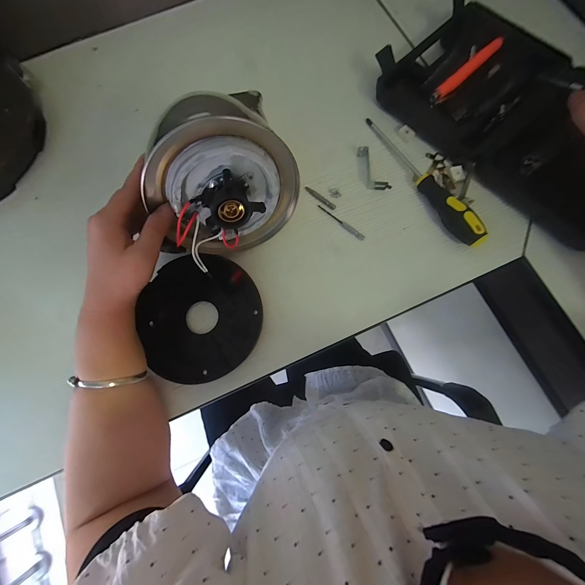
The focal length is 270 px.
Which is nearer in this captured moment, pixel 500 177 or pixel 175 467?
pixel 500 177

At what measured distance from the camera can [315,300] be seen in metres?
0.321

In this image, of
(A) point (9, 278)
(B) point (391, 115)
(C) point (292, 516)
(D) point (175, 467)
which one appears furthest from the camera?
(D) point (175, 467)

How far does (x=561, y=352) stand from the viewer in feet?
1.129

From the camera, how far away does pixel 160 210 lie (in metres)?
0.246

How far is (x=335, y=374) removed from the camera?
1.669ft

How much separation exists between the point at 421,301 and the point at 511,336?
254 millimetres

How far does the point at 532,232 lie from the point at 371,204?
198 millimetres

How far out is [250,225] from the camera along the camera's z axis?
0.966 ft

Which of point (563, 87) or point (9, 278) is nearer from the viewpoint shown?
point (563, 87)

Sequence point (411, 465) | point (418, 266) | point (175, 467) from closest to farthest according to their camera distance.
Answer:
point (411, 465) < point (418, 266) < point (175, 467)

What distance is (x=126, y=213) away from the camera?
237mm

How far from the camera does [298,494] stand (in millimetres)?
202

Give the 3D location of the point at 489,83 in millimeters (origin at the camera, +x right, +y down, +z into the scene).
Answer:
(274, -291, 369)

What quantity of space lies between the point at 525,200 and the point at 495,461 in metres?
0.298

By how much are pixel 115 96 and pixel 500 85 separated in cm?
55.6

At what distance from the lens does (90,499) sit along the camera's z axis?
0.742 feet

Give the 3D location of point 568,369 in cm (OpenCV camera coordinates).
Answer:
(36.1, 10.0, 34.7)

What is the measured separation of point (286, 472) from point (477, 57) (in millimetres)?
556

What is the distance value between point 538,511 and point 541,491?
0.066 feet

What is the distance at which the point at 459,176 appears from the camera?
1.125 ft

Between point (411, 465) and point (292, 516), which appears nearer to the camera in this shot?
point (292, 516)

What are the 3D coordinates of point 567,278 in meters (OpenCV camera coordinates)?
(0.329, -0.017, 0.317)
